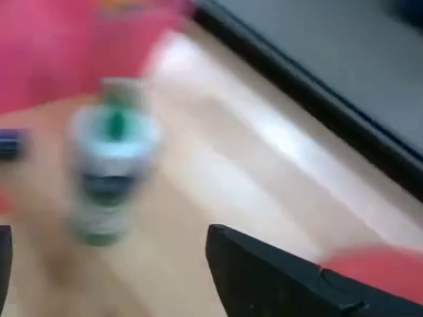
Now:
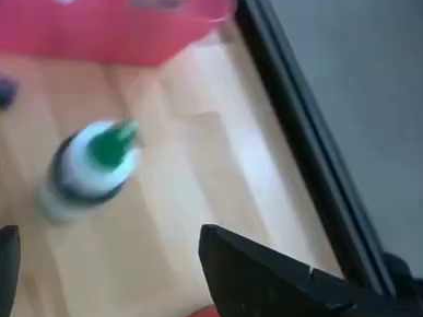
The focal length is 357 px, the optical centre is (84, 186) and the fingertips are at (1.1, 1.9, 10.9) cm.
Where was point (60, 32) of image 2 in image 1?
[45, 71]
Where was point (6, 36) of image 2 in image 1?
[1, 94]
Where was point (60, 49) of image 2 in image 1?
[52, 89]
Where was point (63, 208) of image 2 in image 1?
[104, 216]
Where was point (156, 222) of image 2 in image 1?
[209, 209]
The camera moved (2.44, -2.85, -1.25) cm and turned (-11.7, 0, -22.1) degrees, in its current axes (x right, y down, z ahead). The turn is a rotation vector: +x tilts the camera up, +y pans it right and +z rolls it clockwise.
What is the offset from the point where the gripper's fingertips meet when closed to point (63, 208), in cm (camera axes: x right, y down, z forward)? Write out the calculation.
Same point in image 1: (104, 216)
Lens distortion: small
Without the rotation = (104, 216) rotated by (11.7, 0, 22.1) degrees = (105, 150)
Parallax in y = 150 - 208 = -58 px
Pixels from centre = 150 - 186 = -36 px
Depth = (focal length × move down - pixels from centre × move ahead) / parallax = (357 × (-2.85) - (-36) × (-1.25)) / (-58) = (-1017.45 - 45) / (-58) = -1062.45 / (-58) = 18.3 cm
Right of the camera = (x - centre x) × depth / focal length = (63 - 84) × 18.3 / 357 = -1.1 cm
Down from the camera = (y - centre y) × depth / focal length = (208 - 186) × 18.3 / 357 = 1.1 cm
Offset = (right, down, depth) - fingertips = (-1.1, 1.1, 18.3) - (1.1, 1.9, 10.9) = (-2.2, -0.8, 7.4) cm
Between the fingers? no
